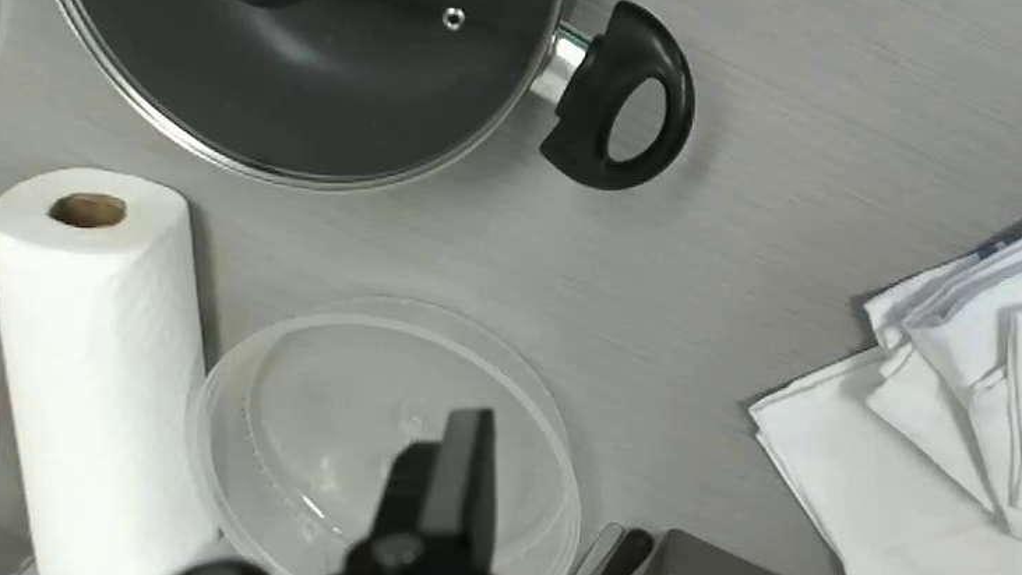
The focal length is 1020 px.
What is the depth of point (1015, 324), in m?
0.542
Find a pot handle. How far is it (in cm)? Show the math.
Position in the image: (635, 56)
Edge pixels: (608, 21), (623, 188)
Apparent size = √((623 − 608)² + (188 − 21)²) = 168 px
Actual size ≈ 7.2 cm
Depth = focal length × actual size ÷ apparent size = 1020 × 7.2 ÷ 168 = 43.7 cm
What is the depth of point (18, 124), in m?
0.640
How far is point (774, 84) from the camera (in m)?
0.532
